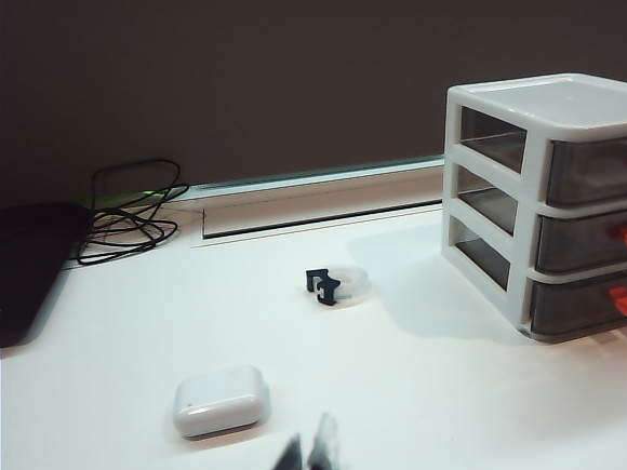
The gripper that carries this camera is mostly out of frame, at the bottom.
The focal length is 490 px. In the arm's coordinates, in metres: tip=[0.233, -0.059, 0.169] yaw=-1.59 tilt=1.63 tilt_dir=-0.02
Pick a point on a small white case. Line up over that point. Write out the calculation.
Small white case: at (221, 399)
Spot straight below the gripper: below the picture
Gap right in the picture ≈ -0.085 m
Gap up in the picture ≈ 0.166 m
Picture right, in the arm's axes = (cos(yaw), sin(yaw)) = (cos(-1.59), sin(-1.59)) = (-0.019, -1.000)
Picture up, in the arm's axes = (-sin(yaw), cos(yaw)) = (1.000, -0.019)
Move = gap right × picture right + gap up × picture up = -0.085 × (-0.019, -1.000) + 0.166 × (1.000, -0.019) = (0.168, 0.082) m
New position = tip + move = (0.233, -0.059) + (0.168, 0.082) = (0.401, 0.023) m
Length of the move = √(0.168² + 0.082²) = 0.187 m
Lined up before moving (within 0.02 m)? 0.187 ≥ 0.02, so no
